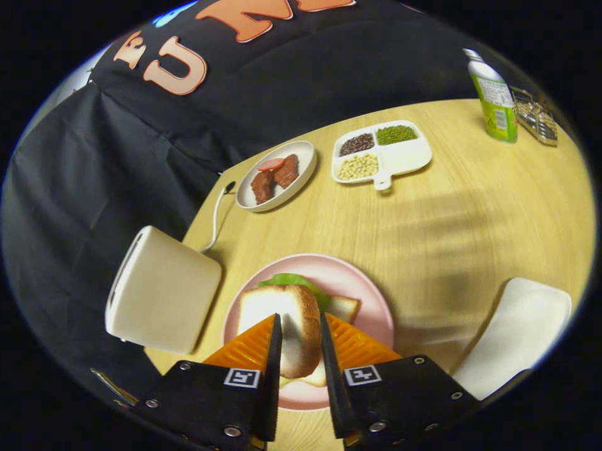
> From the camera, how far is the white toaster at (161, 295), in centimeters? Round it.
24 cm
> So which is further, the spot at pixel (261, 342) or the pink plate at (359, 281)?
the pink plate at (359, 281)
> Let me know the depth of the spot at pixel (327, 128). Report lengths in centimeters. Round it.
49 cm
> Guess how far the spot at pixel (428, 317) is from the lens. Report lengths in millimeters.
141 mm
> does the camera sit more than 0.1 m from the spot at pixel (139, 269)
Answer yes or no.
yes
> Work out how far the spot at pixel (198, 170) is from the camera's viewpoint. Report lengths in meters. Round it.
0.94 m
